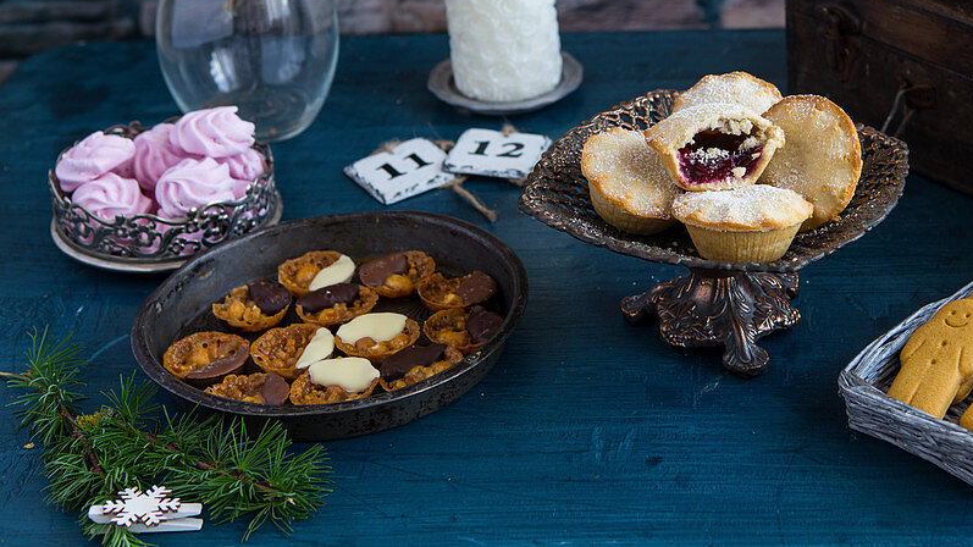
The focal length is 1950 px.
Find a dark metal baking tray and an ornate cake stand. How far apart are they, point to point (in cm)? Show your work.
Dark metal baking tray: pixel (357, 243), depth ≈ 122.7 cm
Ornate cake stand: pixel (709, 283), depth ≈ 115.1 cm
Gap across the image ≈ 22.1 cm
Depth gap = 122.7 - 115.1 = 7.6 cm
Straight-line distance = √(gap across the image² + depth gap²) = √(22.1² + 7.6²) = 23.4 cm
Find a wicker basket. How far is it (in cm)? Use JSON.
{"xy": [971, 447], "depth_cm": 101.7}
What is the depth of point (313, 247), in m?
1.225
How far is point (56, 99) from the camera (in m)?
1.485
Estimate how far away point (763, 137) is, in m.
1.113
